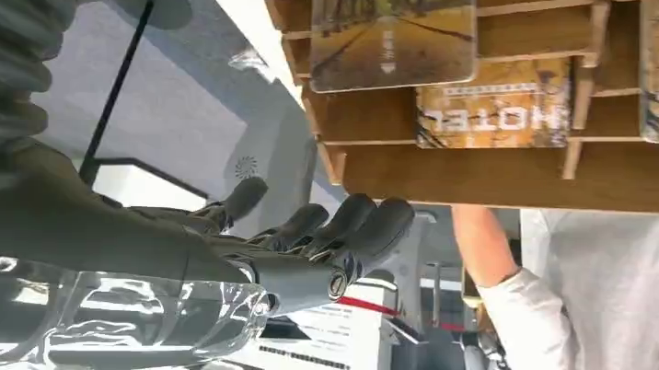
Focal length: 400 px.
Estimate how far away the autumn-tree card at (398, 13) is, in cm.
13.8
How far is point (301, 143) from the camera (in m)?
1.29
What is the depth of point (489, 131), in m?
0.15
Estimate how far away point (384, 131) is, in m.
0.18
